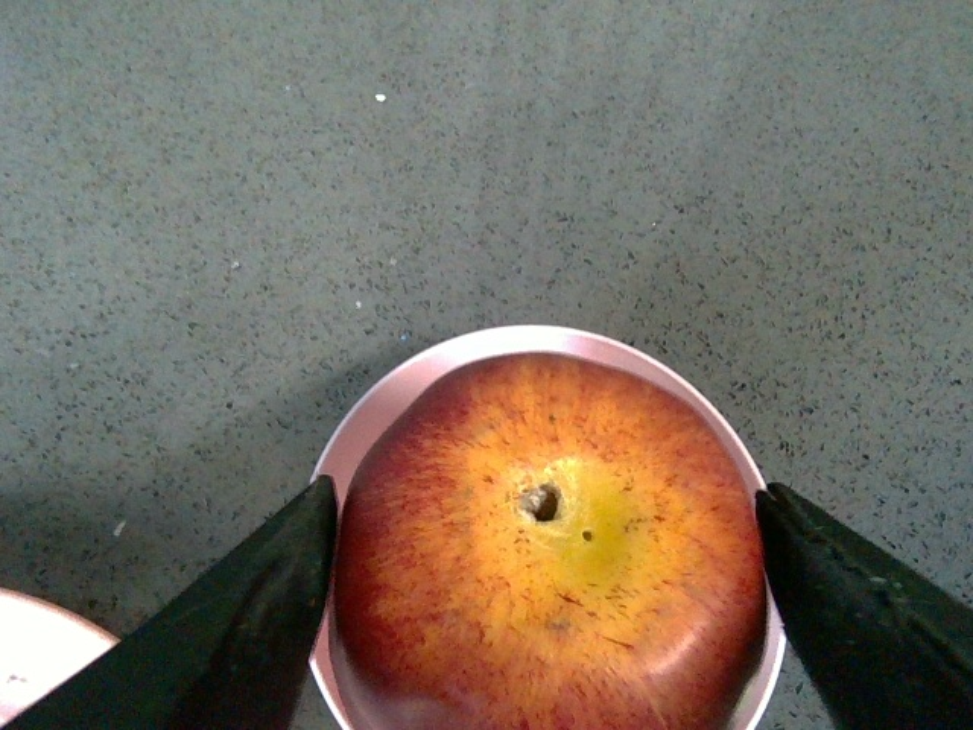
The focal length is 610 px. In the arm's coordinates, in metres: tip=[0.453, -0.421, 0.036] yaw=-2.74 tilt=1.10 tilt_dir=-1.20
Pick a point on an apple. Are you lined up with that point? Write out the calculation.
Apple: at (549, 563)
Spot straight below the gripper: (538, 501)
Error right in the picture ≈ -0.001 m
Error up in the picture ≈ -0.015 m
Picture right, in the arm's axes = (cos(yaw), sin(yaw)) = (cos(-2.74), sin(-2.74)) = (-0.920, -0.391)
Picture up, in the arm's axes = (-sin(yaw), cos(yaw)) = (0.391, -0.920)
Move = error right × picture right + error up × picture up = -0.001 × (-0.920, -0.391) + (-0.015) × (0.391, -0.920) = (-0.005, 0.014) m
Target = tip + move = (0.453, -0.421) + (-0.005, 0.014) = (0.448, -0.407) m
Distance to move = √((-0.005)² + 0.014²) = 0.015 m
Lined up (within 0.02 m)? 0.015 < 0.02, so yes
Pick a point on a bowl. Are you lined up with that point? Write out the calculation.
Bowl: at (393, 394)
Spot straight below the gripper: (538, 501)
Error right in the picture ≈ -0.030 m
Error up in the picture ≈ 0.047 m
Picture right, in the arm's axes = (cos(yaw), sin(yaw)) = (cos(-2.74), sin(-2.74)) = (-0.920, -0.391)
Picture up, in the arm's axes = (-sin(yaw), cos(yaw)) = (0.391, -0.920)
Move = error right × picture right + error up × picture up = -0.030 × (-0.920, -0.391) + 0.047 × (0.391, -0.920) = (0.046, -0.032) m
Target = tip + move = (0.453, -0.421) + (0.046, -0.032) = (0.499, -0.453) m
Distance to move = √(0.046² + (-0.032)²) = 0.056 m
Lined up (within 0.02 m)? 0.056 ≥ 0.02, so no
